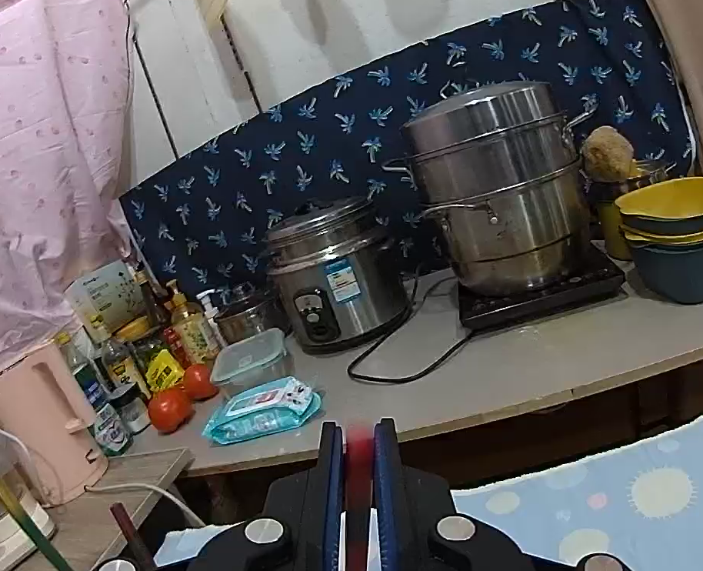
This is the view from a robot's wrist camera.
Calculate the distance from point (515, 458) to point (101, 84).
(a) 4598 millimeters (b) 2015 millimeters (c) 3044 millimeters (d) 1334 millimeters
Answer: (d) 1334 millimeters
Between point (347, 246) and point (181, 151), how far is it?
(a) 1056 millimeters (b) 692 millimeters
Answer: (b) 692 millimeters
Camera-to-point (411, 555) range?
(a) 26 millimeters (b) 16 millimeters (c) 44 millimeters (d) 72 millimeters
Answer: (d) 72 millimeters
